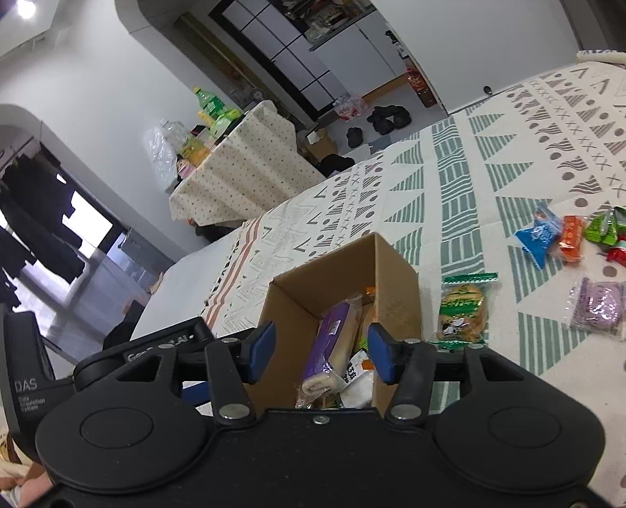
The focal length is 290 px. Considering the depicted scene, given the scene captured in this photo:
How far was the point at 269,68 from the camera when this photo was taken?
109.86 inches

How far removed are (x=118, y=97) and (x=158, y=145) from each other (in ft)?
1.592

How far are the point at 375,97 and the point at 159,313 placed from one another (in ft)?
8.048

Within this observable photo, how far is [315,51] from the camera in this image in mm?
2159

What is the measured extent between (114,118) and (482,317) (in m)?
2.145

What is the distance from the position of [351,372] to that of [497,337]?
0.475ft

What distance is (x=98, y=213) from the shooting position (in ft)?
7.736

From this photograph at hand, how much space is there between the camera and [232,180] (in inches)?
37.13

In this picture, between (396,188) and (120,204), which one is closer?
(396,188)

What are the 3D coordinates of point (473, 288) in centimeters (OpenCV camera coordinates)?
(14.6, 3.1, 25.2)

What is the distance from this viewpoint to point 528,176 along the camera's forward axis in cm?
29.6

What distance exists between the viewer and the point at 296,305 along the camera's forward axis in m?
0.371

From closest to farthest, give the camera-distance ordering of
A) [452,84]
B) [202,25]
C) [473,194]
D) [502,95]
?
[473,194], [502,95], [452,84], [202,25]

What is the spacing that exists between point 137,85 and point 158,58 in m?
0.243

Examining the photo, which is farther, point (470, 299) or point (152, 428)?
point (470, 299)

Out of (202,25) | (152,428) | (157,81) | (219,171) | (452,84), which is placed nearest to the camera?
(152,428)

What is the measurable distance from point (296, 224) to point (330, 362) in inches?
18.37

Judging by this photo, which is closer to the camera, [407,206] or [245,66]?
[407,206]

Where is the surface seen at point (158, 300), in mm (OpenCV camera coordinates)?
(-738, 198, 1169)

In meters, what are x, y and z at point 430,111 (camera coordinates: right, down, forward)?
(0.691, -0.916, 1.582)

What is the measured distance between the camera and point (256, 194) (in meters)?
0.992

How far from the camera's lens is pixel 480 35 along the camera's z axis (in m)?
0.922

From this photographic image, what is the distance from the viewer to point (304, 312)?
37.8 cm
